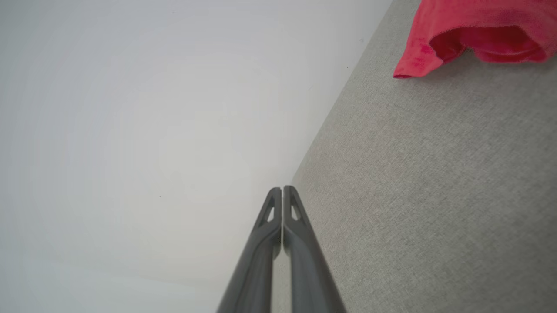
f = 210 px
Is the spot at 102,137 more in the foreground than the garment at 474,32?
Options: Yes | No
No

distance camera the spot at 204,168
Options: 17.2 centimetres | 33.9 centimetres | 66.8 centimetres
66.8 centimetres

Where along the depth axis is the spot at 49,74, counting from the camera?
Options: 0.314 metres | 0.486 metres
0.486 metres

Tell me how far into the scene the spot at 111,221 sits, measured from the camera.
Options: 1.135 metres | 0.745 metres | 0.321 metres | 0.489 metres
0.745 metres

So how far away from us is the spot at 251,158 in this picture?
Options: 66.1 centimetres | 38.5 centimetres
66.1 centimetres

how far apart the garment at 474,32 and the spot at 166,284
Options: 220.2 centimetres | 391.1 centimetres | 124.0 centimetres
124.0 centimetres

